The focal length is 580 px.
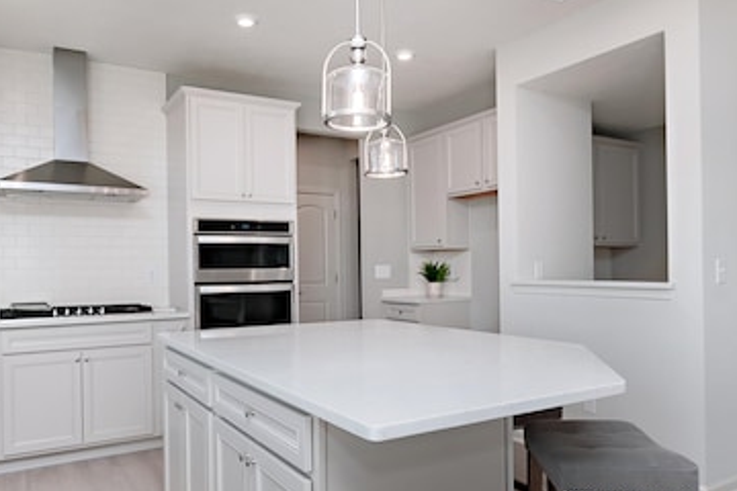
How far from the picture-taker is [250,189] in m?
4.15

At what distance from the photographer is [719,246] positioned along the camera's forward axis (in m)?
3.08

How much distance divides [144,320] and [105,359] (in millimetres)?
340

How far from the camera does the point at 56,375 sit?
341 centimetres

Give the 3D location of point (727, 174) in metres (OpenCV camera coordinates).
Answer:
(1.86, -0.36, 3.15)

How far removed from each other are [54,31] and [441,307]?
354cm

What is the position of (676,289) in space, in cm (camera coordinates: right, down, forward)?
(158, 23, 309)

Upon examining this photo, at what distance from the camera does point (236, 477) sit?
70.2 inches

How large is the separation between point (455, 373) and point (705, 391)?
2010 millimetres

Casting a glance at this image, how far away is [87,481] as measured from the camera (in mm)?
3200

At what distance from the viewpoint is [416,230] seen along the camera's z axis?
5.56 meters

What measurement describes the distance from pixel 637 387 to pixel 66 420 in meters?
3.37

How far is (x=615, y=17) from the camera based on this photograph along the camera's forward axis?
3406mm

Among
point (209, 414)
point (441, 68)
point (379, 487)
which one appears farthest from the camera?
point (441, 68)

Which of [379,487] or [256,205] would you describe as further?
[256,205]

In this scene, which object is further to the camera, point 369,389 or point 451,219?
point 451,219

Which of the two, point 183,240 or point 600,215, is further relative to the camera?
point 600,215

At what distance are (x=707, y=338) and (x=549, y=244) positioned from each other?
125cm

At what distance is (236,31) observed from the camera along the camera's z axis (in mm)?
3741

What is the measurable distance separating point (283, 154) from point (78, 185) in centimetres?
143

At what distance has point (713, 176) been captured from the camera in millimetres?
3071

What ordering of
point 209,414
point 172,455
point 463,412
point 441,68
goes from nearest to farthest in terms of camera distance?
1. point 463,412
2. point 209,414
3. point 172,455
4. point 441,68

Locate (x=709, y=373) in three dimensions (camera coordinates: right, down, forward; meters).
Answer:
(1.69, 0.64, 2.98)
